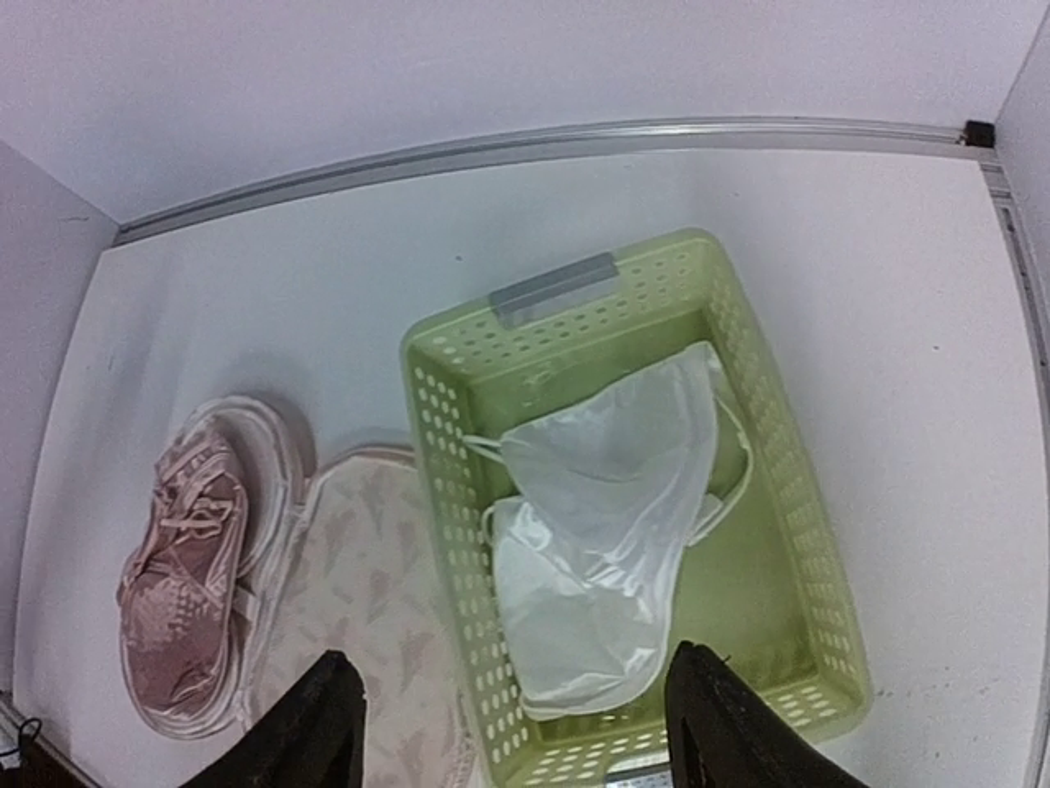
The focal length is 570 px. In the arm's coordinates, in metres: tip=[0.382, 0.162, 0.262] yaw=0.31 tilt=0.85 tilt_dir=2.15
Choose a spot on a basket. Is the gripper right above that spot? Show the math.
Basket: at (515, 353)
Spot straight below the gripper: (633, 620)
Offset right in the image ≈ -0.074 m
Offset up in the image ≈ 0.179 m
Image right, in the arm's axes = (cos(yaw), sin(yaw)) = (cos(0.31), sin(0.31)) = (0.952, 0.305)
Image up, in the arm's axes = (-sin(yaw), cos(yaw)) = (-0.305, 0.952)
Move = offset right * image right + offset up * image up = -0.074 * (0.952, 0.305) + 0.179 * (-0.305, 0.952) = (-0.125, 0.148) m
New position = tip + move = (0.382, 0.162) + (-0.125, 0.148) = (0.257, 0.310) m
Length of the move = sqrt((-0.125)^2 + 0.148^2) = 0.194 m
Lined up (within 0.02 m)? 0.194 >= 0.02, so no
